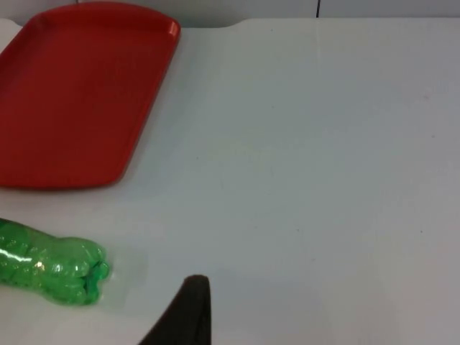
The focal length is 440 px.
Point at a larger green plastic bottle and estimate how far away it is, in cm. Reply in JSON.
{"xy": [62, 269], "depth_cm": 38.9}
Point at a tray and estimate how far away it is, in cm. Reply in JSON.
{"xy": [83, 68], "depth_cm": 65.3}
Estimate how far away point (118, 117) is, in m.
0.580
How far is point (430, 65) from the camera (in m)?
0.626
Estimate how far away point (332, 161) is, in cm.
51.8
